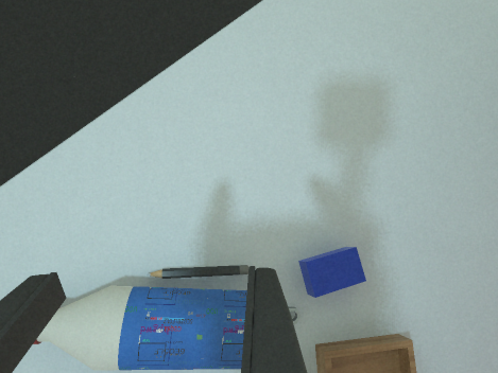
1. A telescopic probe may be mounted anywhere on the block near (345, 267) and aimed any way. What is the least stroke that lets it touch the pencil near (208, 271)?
2.4 in
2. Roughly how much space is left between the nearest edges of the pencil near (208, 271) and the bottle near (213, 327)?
0.6 in
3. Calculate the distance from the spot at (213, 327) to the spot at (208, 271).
2.9 in
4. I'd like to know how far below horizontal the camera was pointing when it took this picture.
77°
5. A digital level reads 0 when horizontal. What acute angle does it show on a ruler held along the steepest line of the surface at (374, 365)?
0°
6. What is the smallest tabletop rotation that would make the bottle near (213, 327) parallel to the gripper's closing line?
5°
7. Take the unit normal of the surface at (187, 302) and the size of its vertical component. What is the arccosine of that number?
49°
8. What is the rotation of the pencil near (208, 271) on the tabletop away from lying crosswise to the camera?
1°
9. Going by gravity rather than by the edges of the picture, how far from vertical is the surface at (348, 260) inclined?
90°
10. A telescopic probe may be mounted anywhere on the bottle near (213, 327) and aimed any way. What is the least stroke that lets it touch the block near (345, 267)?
2.2 in
